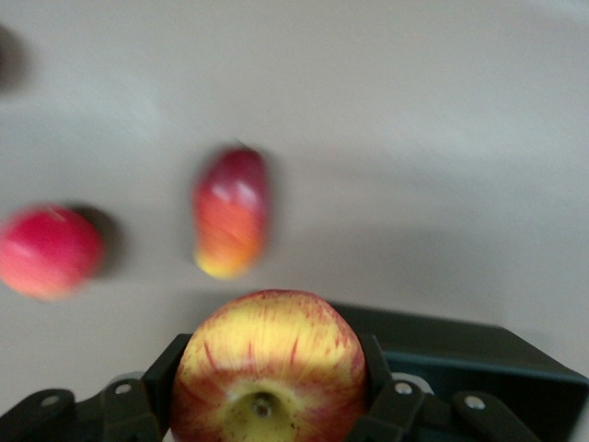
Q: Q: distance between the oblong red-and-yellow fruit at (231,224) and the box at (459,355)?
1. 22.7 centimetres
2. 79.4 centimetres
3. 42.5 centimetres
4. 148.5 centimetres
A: 1
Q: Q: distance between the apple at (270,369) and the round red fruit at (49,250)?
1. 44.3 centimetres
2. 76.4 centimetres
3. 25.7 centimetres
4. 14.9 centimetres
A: 3
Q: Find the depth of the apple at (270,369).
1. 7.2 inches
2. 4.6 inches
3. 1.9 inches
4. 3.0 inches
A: 2
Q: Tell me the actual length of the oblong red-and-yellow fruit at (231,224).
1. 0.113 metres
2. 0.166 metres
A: 1
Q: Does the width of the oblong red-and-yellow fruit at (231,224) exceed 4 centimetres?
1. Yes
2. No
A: 1
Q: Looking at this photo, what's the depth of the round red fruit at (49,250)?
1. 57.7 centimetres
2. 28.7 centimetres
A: 2
